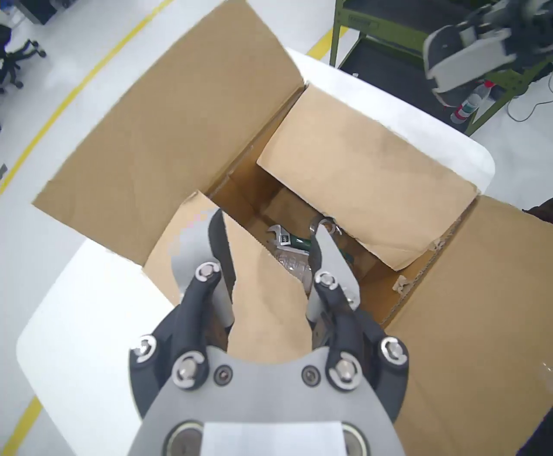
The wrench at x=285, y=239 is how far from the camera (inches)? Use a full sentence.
The wrench at x=285, y=239 is at a depth of 14.7 in.
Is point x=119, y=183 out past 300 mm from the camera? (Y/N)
N
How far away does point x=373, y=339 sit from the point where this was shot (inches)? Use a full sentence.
The camera is separated from point x=373, y=339 by 2.9 in.
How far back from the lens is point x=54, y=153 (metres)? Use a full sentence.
Point x=54, y=153 appears at a camera distance of 1.378 m.
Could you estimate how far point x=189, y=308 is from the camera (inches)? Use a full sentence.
The z-distance from the camera to point x=189, y=308 is 3.0 in.
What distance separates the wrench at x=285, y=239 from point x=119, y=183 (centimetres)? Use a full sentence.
In the real scene, the wrench at x=285, y=239 and point x=119, y=183 are separated by 25.6 cm, point to point.
